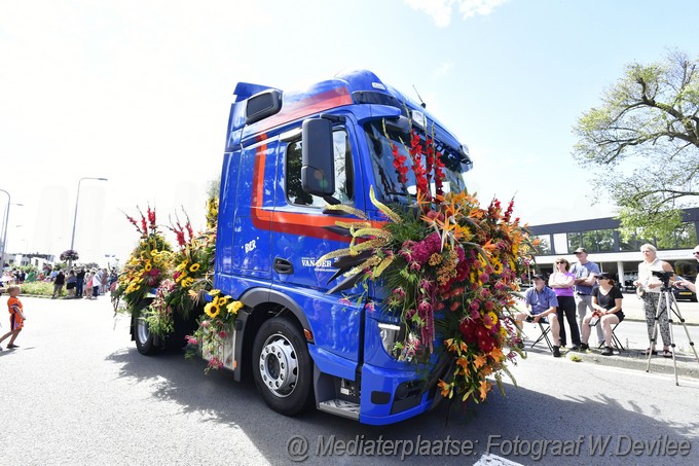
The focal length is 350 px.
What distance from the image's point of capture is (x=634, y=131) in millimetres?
16938

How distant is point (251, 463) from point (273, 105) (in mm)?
3322

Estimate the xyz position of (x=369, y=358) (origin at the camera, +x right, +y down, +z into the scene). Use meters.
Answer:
(0.15, 0.95, 2.66)

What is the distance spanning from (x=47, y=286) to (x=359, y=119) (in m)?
29.4

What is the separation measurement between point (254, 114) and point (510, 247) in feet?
10.0

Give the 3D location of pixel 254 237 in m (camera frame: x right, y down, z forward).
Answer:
(-0.99, 0.04, 3.66)

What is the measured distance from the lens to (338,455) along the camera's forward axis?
277 centimetres

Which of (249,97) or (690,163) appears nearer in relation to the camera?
(249,97)

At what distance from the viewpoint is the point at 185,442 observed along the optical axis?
9.57ft

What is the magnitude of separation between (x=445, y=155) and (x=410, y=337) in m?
2.21

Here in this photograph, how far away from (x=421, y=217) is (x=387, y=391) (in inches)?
52.1

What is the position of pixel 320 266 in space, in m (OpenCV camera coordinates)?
(-0.25, 0.29, 3.04)

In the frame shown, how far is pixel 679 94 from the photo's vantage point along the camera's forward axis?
14969mm

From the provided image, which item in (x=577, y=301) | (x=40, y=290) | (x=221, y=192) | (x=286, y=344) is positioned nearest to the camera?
(x=286, y=344)

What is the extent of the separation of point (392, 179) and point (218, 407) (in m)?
2.91

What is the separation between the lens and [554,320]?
6.34 meters

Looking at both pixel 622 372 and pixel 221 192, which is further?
pixel 622 372

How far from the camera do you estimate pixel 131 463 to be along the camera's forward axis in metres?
2.60

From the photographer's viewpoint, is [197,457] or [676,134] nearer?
[197,457]

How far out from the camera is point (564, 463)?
271cm

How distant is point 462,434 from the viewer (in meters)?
3.12

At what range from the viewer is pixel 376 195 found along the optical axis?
287cm

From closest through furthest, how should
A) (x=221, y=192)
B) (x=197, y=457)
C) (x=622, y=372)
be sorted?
(x=197, y=457)
(x=221, y=192)
(x=622, y=372)
